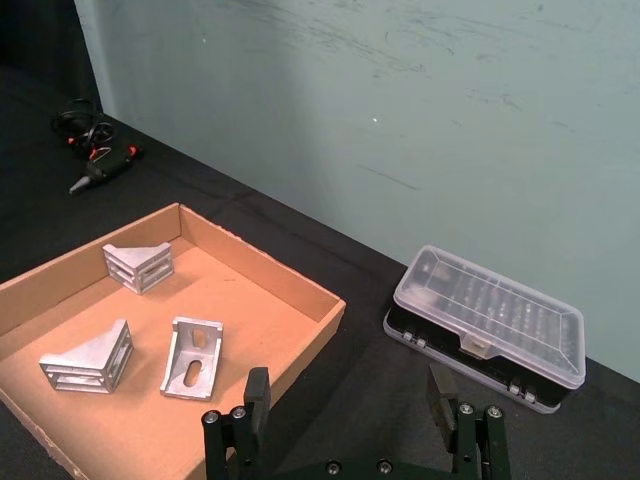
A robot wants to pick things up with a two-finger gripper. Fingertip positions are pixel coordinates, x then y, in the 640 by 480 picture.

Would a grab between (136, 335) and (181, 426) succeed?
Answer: No

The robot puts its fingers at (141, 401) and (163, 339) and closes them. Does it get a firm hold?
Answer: No

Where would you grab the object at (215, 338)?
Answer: [[156, 357], [232, 364]]

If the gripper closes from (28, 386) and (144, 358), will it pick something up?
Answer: Yes

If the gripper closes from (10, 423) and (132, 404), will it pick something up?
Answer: No

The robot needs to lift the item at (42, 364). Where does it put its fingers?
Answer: [[26, 385], [148, 341]]

